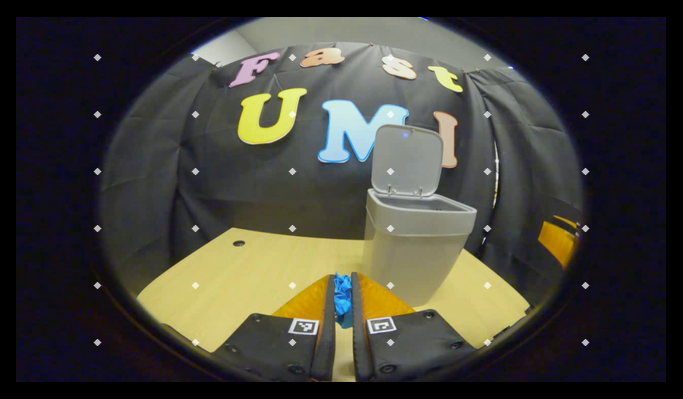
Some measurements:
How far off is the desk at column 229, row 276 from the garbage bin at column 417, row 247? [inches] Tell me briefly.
About 22.9 in.

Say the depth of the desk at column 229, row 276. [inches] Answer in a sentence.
The depth is 16.5 in.

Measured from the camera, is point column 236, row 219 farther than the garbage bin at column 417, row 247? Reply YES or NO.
YES

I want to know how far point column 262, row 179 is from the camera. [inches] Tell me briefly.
About 28.5 in.

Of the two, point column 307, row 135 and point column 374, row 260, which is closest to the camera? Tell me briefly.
Point column 374, row 260, I think.

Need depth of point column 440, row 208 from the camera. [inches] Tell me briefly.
16.2 in or so.

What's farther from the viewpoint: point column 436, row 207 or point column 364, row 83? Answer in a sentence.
It would be point column 364, row 83.

